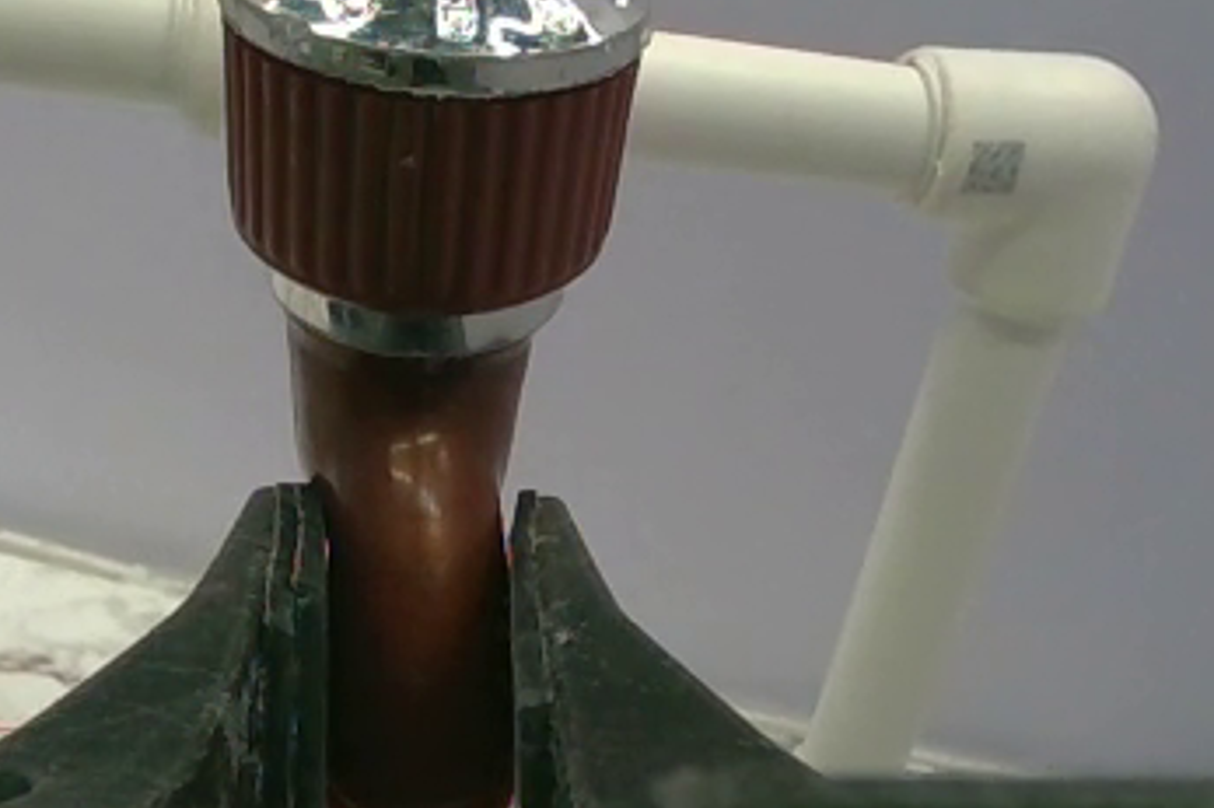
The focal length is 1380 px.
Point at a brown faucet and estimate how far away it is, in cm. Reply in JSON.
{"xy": [428, 29], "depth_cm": 10.5}
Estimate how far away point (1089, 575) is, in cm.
63.6
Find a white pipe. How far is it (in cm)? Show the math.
Location: (988, 376)
Opposite edges: (876, 525), (985, 564)
Span in the image = sqrt((985 - 876)^2 + (564 - 525)^2) = 116 px
Physical span ≈ 2.5 cm
Depth = focal length * physical span / span in the image = 1380 * 2.5 / 116 = 29.7 cm
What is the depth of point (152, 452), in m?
0.685
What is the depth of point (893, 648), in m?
0.316
